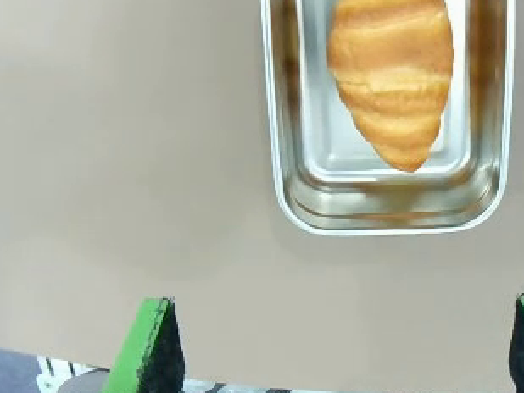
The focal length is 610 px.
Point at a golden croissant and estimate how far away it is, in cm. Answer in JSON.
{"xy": [390, 44], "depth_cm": 31.1}
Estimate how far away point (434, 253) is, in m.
0.407
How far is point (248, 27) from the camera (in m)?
0.359
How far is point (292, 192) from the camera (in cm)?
35.6
